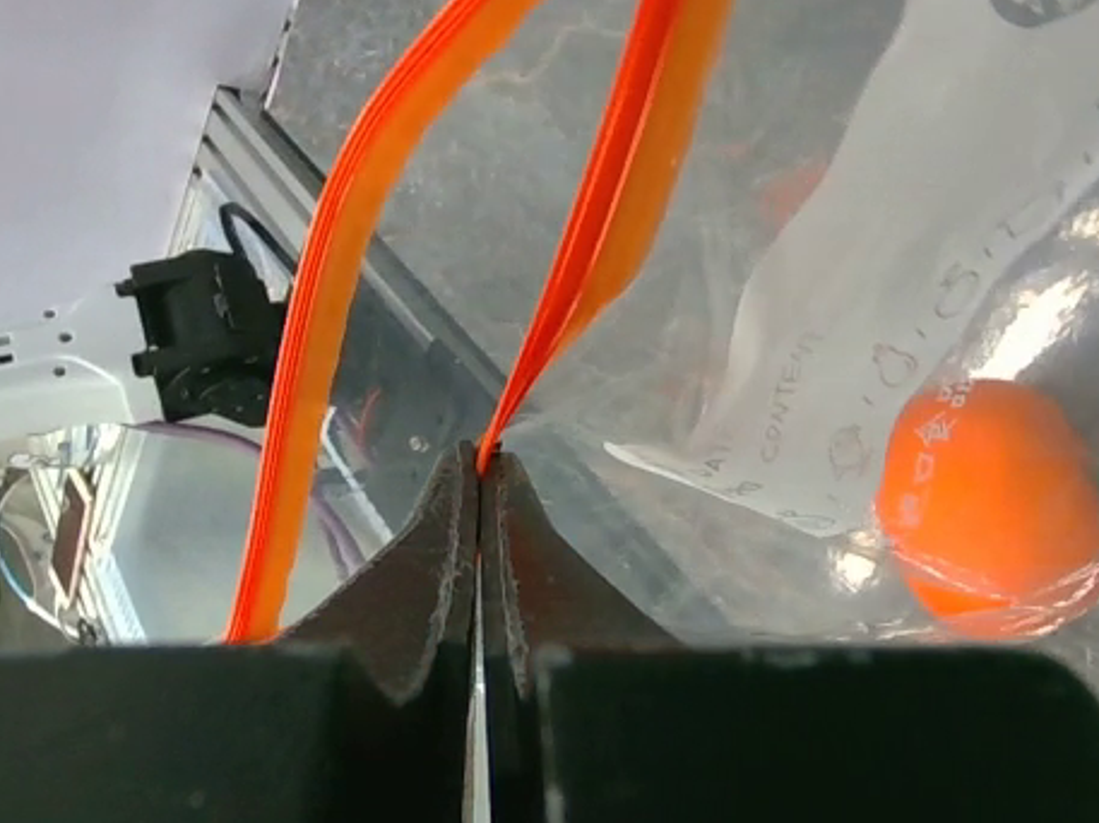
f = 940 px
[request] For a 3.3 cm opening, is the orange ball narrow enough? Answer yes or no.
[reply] No
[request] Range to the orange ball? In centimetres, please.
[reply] 29.4 cm
